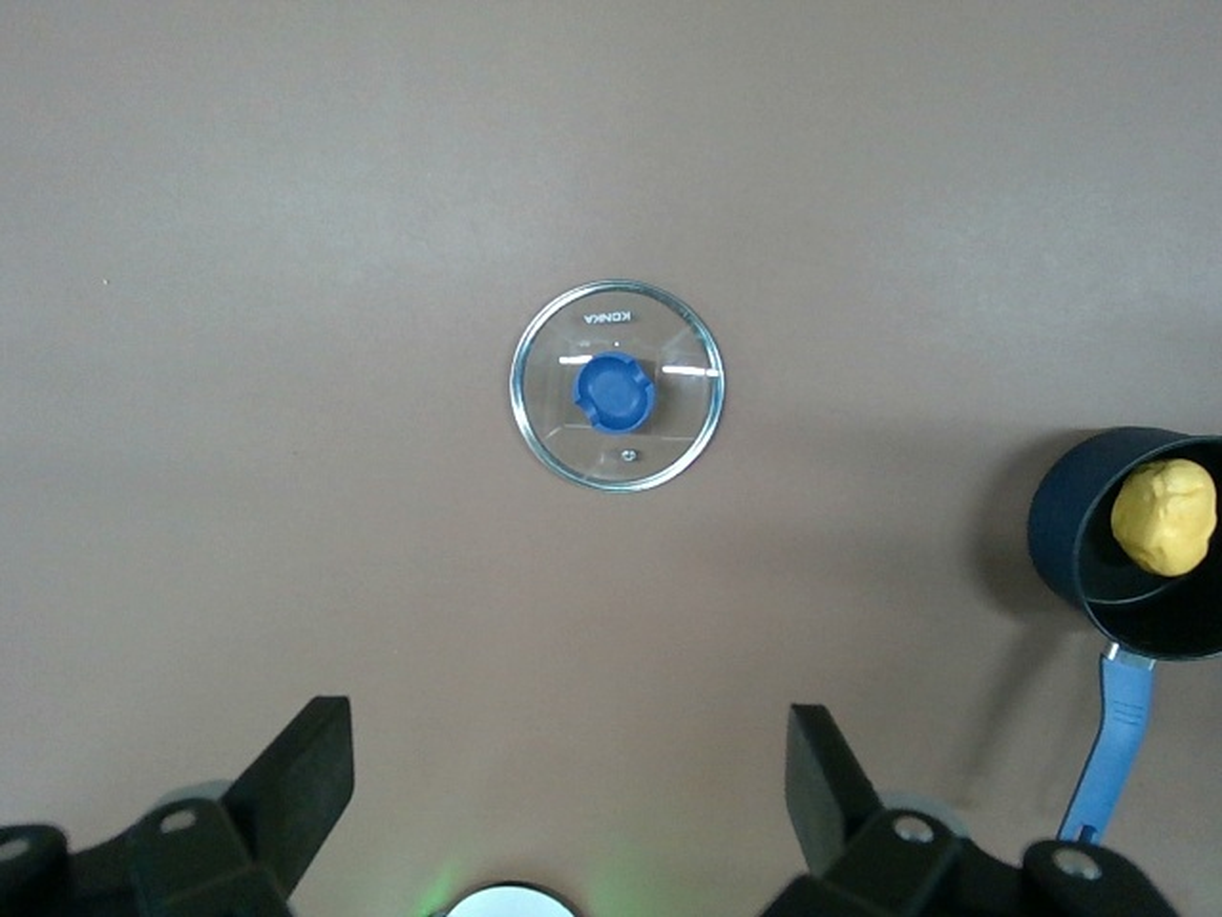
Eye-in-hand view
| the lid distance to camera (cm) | 55 |
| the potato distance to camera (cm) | 55 |
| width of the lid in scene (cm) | 17 |
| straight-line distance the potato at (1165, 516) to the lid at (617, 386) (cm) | 42 |
